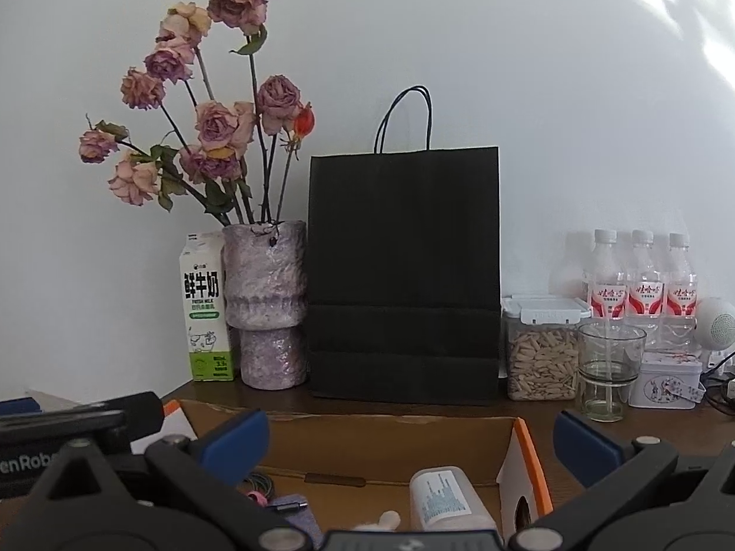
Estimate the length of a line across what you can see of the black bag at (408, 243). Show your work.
Actual size ≈ 24.6 cm
Endpoints: (307, 241), (499, 246)
Size in the image = √((499 − 307)² + (246 − 241)²) = 192 px
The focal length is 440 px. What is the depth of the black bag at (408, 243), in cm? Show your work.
Distance from the camera = focal length × actual size / size in the image = 440 × 24.6 / 192 = 56.4 cm
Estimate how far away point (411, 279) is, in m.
0.55
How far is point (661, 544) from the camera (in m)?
0.05
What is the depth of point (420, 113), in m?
0.60
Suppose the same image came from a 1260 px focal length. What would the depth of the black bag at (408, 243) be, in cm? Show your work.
Distance from the camera = focal length × actual size / size in the image = 1260 × 24.6 / 192 = 161.4 cm
